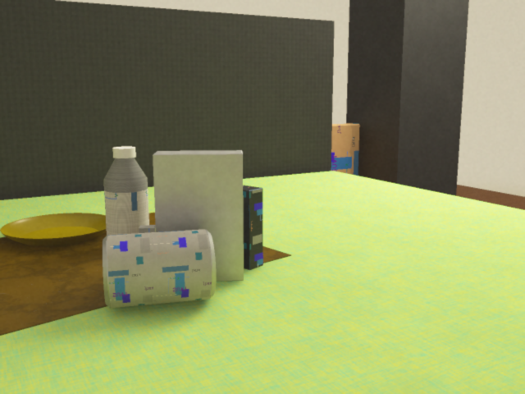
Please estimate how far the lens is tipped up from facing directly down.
79°
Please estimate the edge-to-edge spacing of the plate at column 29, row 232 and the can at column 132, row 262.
195 millimeters
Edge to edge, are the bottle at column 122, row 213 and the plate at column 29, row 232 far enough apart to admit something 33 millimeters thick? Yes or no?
no
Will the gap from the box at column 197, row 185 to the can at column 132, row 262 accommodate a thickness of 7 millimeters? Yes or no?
yes
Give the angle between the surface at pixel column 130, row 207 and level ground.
90°
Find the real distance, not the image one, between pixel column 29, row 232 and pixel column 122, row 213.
212 millimeters
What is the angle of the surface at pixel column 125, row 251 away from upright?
47°
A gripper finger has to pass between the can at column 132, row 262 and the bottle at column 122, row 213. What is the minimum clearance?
147 millimeters
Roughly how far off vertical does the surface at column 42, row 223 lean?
58°
